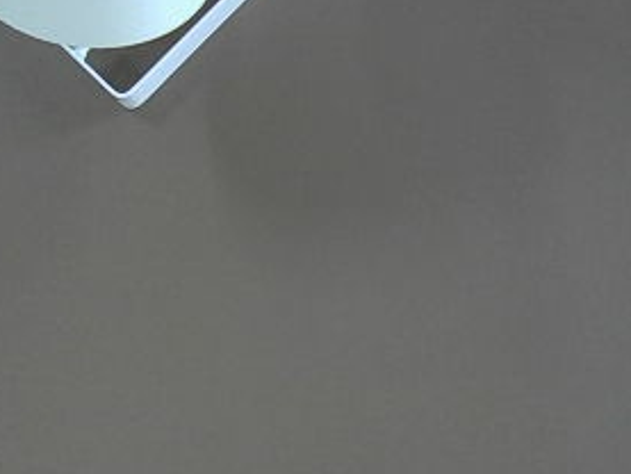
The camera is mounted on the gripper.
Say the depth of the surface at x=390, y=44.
388 mm

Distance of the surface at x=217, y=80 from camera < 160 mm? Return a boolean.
false

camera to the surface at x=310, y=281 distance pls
374 mm

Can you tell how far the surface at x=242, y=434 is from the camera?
366 mm

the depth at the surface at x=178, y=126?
387 mm

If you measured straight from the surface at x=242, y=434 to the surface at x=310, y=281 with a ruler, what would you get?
58 mm

